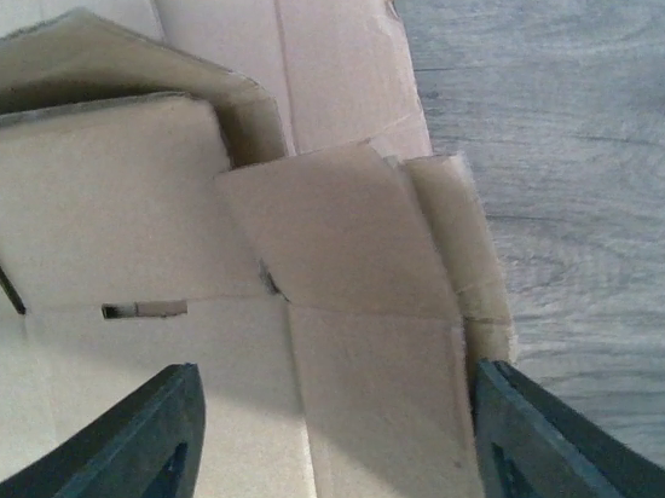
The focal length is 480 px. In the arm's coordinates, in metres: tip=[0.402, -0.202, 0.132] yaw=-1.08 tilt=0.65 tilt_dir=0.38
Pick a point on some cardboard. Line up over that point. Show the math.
Cardboard: at (92, 201)
Going straight down, the gripper lands at: (326, 372)
Offset right in the image ≈ -0.077 m
Offset up in the image ≈ 0.053 m
Image right, in the arm's axes = (cos(yaw), sin(yaw)) = (cos(-1.08), sin(-1.08)) = (0.471, -0.882)
Image up, in the arm's axes = (-sin(yaw), cos(yaw)) = (0.882, 0.471)
Move = offset right × image right + offset up × image up = -0.077 × (0.471, -0.882) + 0.053 × (0.882, 0.471) = (0.010, 0.093) m
Target = tip + move = (0.402, -0.202) + (0.010, 0.093) = (0.412, -0.109) m
Length of the move = √(0.010² + 0.093²) = 0.094 m
Lined up to begin with (within 0.02 m)? 0.094 ≥ 0.02, so no
